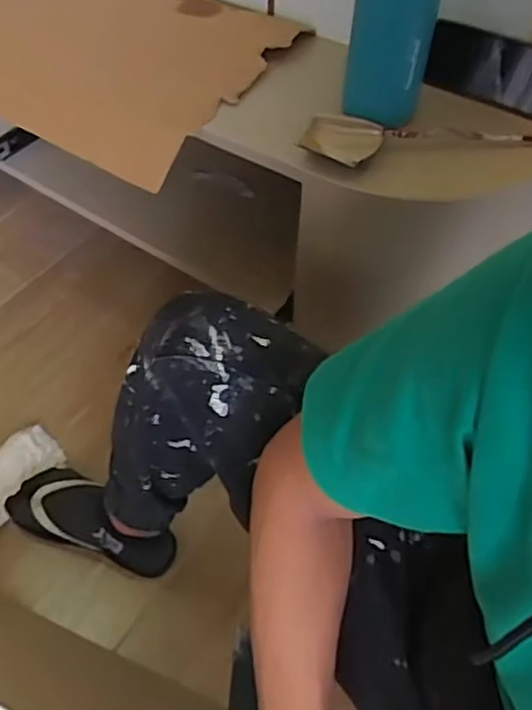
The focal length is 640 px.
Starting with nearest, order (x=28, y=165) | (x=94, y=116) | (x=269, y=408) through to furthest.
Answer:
1. (x=269, y=408)
2. (x=94, y=116)
3. (x=28, y=165)

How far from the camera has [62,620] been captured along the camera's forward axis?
2.962 ft

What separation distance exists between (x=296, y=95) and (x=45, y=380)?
684 millimetres

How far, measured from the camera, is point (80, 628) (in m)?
0.90

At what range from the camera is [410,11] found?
671 mm

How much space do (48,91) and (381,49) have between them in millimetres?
440

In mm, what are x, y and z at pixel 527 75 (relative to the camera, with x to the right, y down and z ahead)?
(314, -336, 765)

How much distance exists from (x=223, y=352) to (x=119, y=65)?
502 mm

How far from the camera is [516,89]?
2.552ft

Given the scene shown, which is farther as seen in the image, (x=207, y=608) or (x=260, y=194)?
(x=260, y=194)

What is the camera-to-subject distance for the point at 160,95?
818mm

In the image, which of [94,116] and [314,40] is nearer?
[94,116]

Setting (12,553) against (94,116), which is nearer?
(94,116)

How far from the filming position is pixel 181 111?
32.41 inches

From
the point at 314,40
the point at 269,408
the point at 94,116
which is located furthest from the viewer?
the point at 314,40

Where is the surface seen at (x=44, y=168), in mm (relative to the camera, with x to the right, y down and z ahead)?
(-413, -346, 1129)

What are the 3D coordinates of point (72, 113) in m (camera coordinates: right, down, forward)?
(-0.254, -0.316, 0.793)

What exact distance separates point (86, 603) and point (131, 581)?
6.7 cm

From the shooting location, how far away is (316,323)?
0.84 meters

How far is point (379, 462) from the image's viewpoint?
0.36m

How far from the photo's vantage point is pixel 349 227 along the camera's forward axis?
2.383 ft

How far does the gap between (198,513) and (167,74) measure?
641 mm

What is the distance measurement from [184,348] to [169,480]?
0.22m
